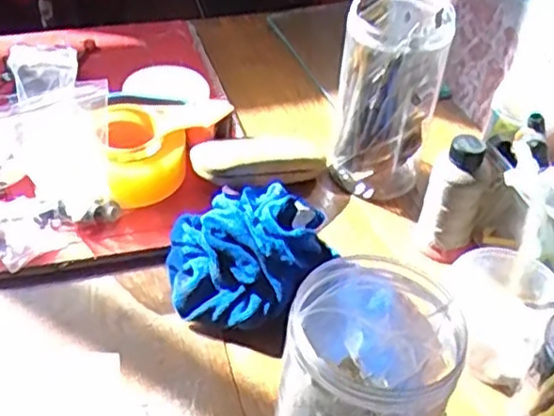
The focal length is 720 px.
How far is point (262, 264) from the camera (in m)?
0.61
